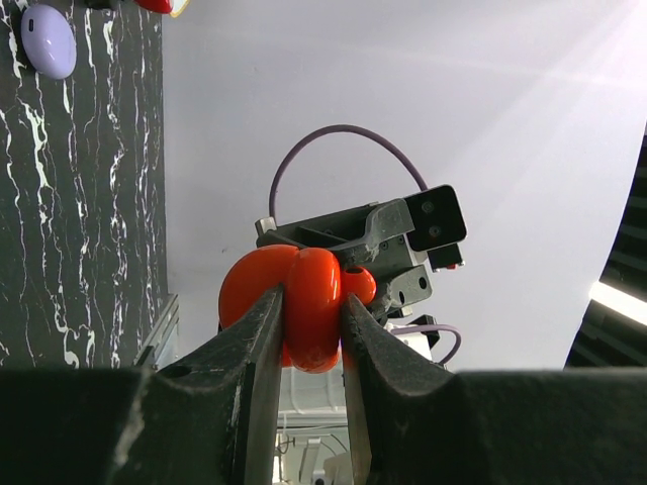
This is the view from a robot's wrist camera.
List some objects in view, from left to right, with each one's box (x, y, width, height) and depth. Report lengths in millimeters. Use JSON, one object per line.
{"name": "purple computer mouse", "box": [21, 4, 56, 75], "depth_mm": 281}
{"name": "red object", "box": [218, 245, 80, 122], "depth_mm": 152}
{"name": "red object", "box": [284, 248, 58, 125], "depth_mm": 131}
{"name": "black plastic object", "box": [405, 185, 62, 67], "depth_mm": 281}
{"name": "black plastic object", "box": [409, 314, 31, 36], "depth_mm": 481}
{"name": "black plastic object", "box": [428, 245, 35, 26], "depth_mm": 291}

